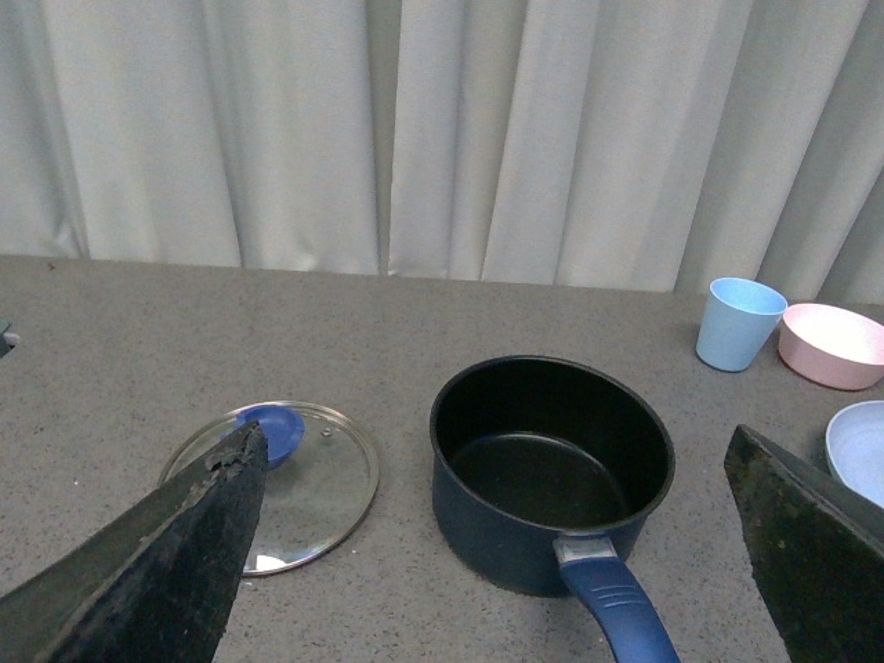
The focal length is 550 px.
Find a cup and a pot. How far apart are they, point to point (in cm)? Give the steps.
Cup: pixel (743, 310), depth ≈ 55.4 cm
Pot: pixel (554, 466), depth ≈ 45.9 cm
Gap in the image plane ≈ 25.1 cm
Depth gap = 55.4 - 45.9 = 9.5 cm
Straight-line distance = √(gap in the image plane² + depth gap²) = √(25.1² + 9.5²) = 26.8 cm
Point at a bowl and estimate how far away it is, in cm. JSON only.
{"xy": [854, 434], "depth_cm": 51.5}
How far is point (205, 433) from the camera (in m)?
0.47
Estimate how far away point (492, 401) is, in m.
0.46
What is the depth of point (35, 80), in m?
0.62
